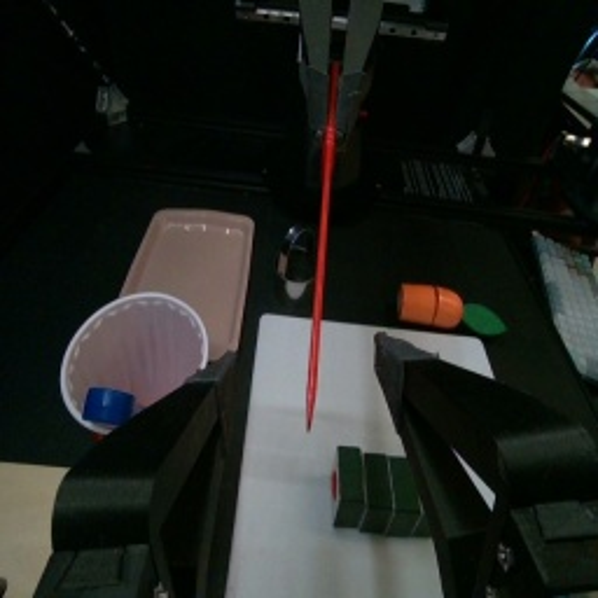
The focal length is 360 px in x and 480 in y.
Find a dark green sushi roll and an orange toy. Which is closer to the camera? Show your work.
Dark green sushi roll: pixel (381, 487), depth ≈ 31.5 cm
Orange toy: pixel (428, 304), depth ≈ 48.6 cm
Comparison: 31.5 < 48.6
Closer to the camera: dark green sushi roll
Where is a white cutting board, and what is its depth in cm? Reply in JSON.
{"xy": [281, 374], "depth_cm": 42.9}
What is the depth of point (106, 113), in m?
0.742
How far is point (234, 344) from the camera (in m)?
0.440
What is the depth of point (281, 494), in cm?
35.1
